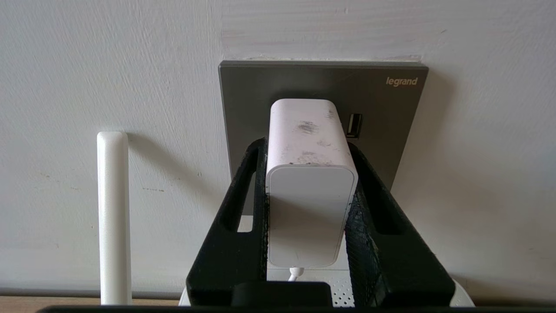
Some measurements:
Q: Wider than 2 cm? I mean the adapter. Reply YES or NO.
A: YES
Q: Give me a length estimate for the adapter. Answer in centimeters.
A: 7.3
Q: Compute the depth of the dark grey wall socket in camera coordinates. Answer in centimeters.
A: 12.2
